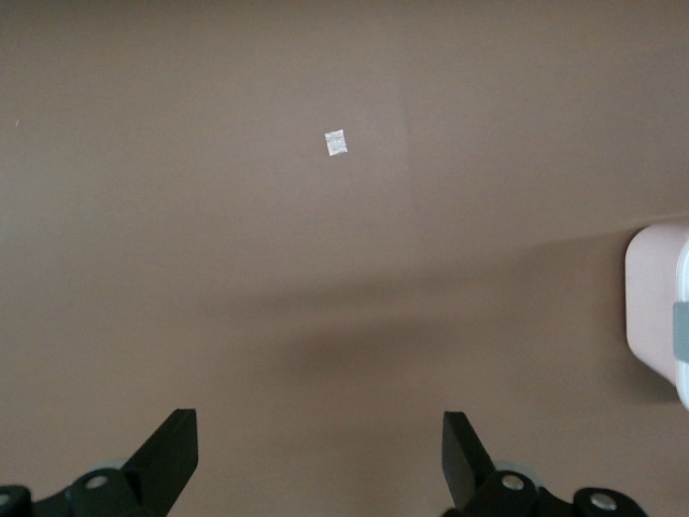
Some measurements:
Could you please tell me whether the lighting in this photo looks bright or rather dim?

The lighting looks rather dim, with soft shadows on the brown surface.

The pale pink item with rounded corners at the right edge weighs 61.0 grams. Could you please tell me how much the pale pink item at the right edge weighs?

The pale pink item at the right edge weighs 61.0 grams.

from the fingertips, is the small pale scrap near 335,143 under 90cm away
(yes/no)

yes

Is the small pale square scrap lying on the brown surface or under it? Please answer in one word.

On

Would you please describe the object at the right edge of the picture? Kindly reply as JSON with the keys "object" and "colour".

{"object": "container-like item with rounded corners, partly out of view", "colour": "pale pink and white with a grey part"}

